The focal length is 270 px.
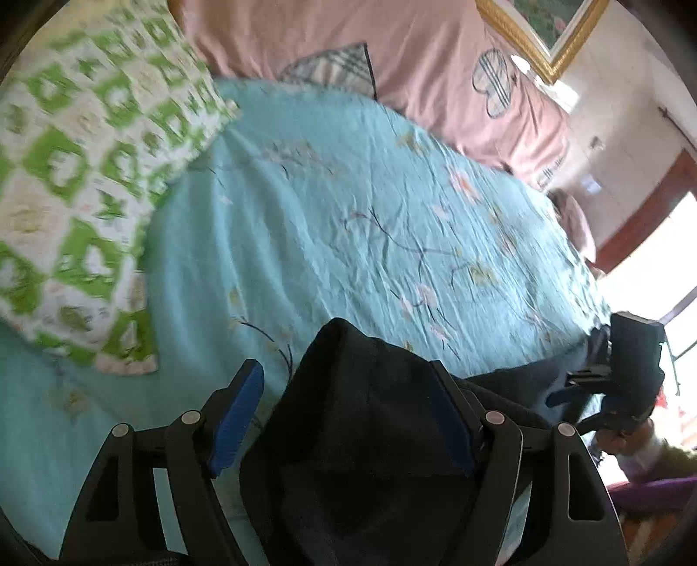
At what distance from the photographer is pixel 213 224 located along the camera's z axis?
205 mm

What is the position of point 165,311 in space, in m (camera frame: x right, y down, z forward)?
(-0.121, 0.013, 0.156)

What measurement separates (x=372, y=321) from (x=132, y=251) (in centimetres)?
19.7

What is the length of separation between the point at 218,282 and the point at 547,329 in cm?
49.1

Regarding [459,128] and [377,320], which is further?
[459,128]

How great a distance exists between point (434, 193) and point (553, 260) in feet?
1.31

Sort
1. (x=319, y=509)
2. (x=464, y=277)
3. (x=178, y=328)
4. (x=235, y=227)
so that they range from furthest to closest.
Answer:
(x=464, y=277)
(x=235, y=227)
(x=178, y=328)
(x=319, y=509)

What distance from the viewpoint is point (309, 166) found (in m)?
0.29

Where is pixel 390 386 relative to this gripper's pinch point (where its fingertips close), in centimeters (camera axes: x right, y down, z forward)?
(3.1, 2.5, 3.0)

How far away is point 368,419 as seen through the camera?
14.6cm

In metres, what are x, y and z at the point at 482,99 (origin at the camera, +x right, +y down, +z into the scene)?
(0.321, -0.443, 0.434)

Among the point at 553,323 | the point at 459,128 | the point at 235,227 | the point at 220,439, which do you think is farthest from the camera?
the point at 459,128

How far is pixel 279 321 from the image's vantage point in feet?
0.63

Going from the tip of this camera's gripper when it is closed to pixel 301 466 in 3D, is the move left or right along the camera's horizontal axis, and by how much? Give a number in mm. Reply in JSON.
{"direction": "left", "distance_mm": 23}

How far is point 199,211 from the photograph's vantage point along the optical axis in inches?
8.04

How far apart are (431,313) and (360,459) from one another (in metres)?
0.17

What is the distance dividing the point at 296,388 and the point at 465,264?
290 millimetres

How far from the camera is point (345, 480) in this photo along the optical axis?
0.13m

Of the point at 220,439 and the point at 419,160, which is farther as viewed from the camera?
the point at 419,160

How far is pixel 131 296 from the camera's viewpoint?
0.14 m

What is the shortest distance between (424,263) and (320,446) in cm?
23.4

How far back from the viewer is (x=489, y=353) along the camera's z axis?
0.913 feet

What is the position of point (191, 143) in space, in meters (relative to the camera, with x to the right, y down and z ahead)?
(-0.145, -0.143, 0.198)

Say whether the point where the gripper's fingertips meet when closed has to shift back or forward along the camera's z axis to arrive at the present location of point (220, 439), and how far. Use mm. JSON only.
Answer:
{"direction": "back", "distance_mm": 65}

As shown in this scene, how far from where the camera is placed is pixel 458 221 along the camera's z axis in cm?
39.4

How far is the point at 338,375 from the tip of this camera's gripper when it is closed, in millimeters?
24

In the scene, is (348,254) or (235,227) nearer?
(235,227)
